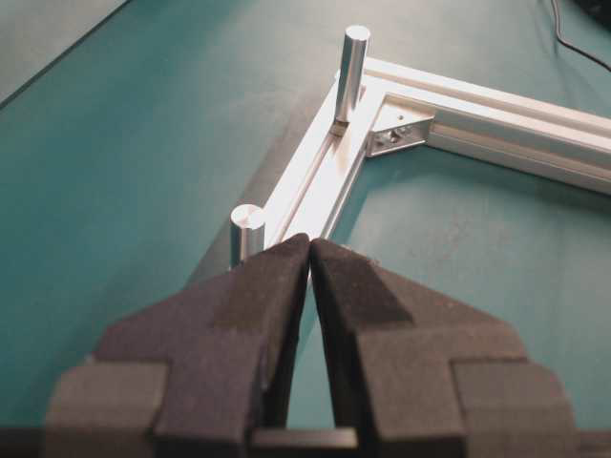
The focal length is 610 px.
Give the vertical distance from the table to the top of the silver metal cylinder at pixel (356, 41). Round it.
8 cm
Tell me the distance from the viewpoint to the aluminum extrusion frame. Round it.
37 cm
